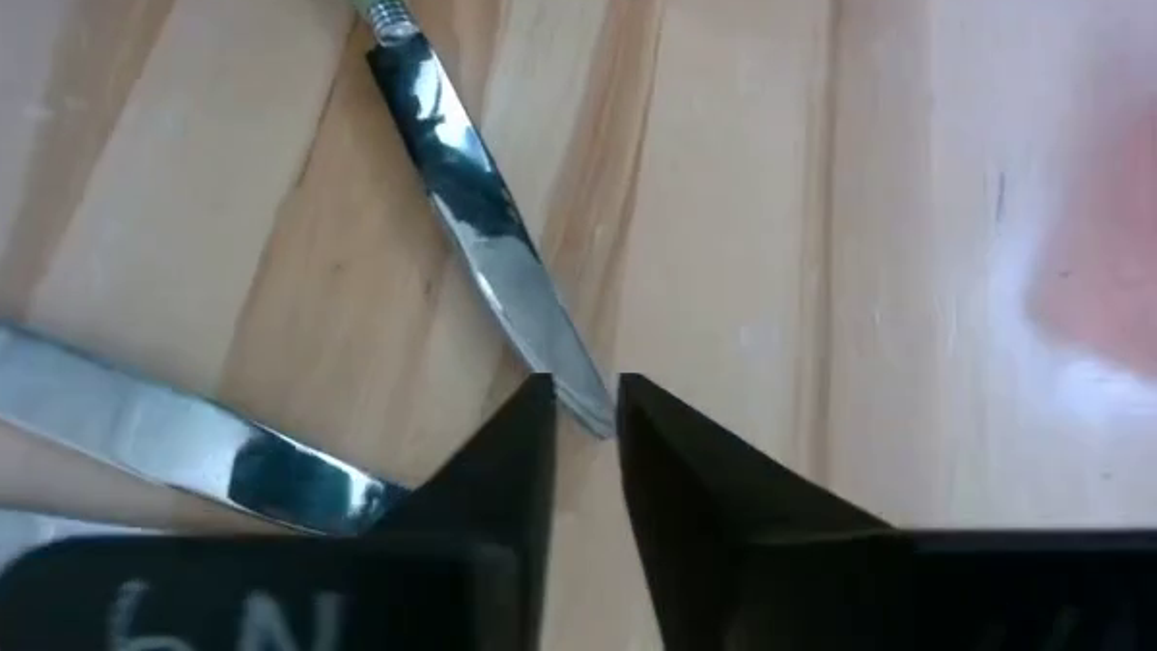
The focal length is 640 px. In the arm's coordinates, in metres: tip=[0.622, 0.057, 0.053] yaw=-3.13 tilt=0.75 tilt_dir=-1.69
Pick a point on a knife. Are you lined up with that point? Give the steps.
Knife: at (468, 190)
Going straight down, the gripper lands at: (568, 443)
Offset right in the image ≈ -0.024 m
Offset up in the image ≈ 0.052 m
Image right, in the arm's axes = (cos(yaw), sin(yaw)) = (cos(-3.13), sin(-3.13)) = (-1.000, -0.012)
Image up, in the arm's axes = (-sin(yaw), cos(yaw)) = (0.012, -1.000)
Move = offset right · image right + offset up · image up = -0.024 · (-1.000, -0.012) + 0.052 · (0.012, -1.000) = (0.025, -0.052) m
New position = tip + move = (0.622, 0.057) + (0.025, -0.052) = (0.647, 0.005) m
Distance to move = √(0.025² + (-0.052)²) = 0.058 m
Lined up (within 0.02 m)? 0.058 ≥ 0.02, so no
